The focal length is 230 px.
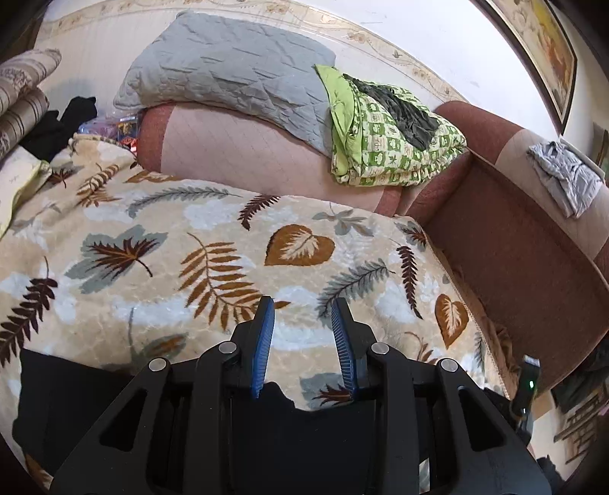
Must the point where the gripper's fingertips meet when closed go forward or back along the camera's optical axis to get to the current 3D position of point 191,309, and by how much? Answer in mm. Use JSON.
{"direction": "forward", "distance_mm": 130}

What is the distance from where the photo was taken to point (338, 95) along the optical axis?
1.665ft

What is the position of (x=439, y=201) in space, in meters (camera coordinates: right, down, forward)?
(0.493, -0.171, 0.723)

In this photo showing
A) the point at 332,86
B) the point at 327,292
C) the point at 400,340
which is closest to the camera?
the point at 400,340

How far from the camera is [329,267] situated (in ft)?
1.387

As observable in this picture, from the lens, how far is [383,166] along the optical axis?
1.729 ft

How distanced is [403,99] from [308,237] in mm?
563

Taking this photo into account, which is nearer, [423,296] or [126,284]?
[126,284]

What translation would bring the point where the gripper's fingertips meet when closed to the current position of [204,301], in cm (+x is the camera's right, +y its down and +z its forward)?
(-12.4, 3.3, 14.8)

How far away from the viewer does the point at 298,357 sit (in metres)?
0.267

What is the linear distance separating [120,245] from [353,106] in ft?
1.910

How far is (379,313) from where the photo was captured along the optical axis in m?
0.355

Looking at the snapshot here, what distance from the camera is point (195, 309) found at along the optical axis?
0.264 m

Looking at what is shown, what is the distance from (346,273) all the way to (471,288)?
17.63 inches

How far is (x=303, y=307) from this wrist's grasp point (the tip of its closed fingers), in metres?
0.205

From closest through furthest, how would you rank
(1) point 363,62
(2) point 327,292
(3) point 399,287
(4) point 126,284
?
1. (4) point 126,284
2. (2) point 327,292
3. (3) point 399,287
4. (1) point 363,62

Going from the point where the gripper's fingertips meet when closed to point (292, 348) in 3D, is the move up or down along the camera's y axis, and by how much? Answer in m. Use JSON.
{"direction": "down", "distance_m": 0.089}

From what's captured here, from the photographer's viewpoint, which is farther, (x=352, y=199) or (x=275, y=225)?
(x=352, y=199)

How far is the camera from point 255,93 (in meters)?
0.448

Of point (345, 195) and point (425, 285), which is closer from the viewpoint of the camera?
point (425, 285)

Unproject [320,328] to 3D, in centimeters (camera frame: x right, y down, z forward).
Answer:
(2.6, 10.7, 30.5)

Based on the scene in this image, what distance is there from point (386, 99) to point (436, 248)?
0.484 meters

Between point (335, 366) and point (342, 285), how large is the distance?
0.155m

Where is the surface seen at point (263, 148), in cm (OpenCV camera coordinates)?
(-9.3, -24.8, 53.6)

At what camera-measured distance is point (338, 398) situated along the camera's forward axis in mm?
237

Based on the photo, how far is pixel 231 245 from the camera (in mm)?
375

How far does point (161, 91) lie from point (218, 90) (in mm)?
151
